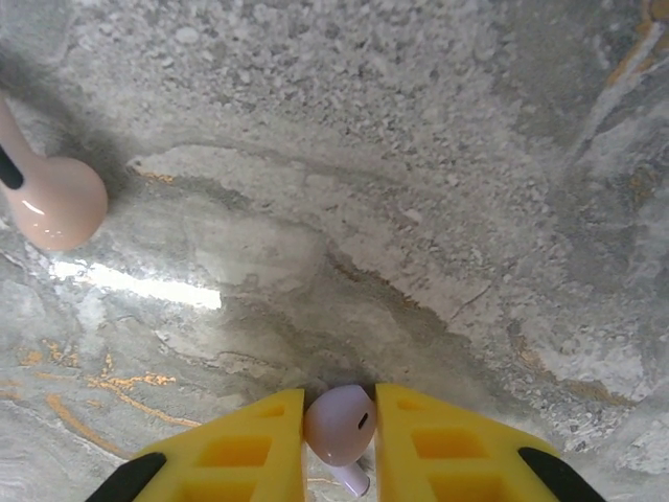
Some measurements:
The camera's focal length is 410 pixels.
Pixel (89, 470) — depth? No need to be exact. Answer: 0.10 m
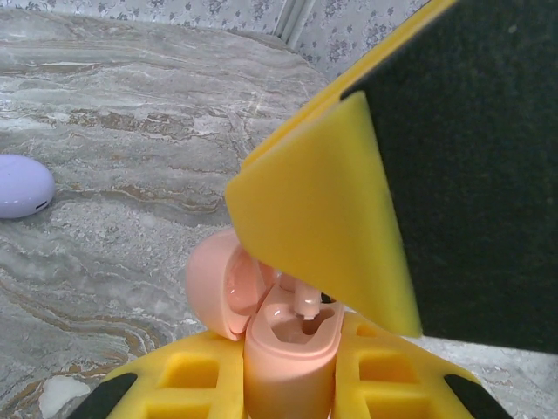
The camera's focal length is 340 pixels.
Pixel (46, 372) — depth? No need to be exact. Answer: 0.18 m
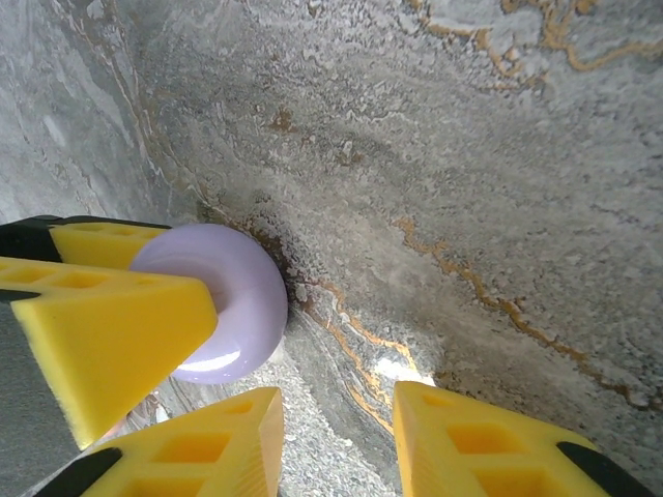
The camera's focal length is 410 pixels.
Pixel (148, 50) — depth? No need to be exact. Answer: 0.15 m
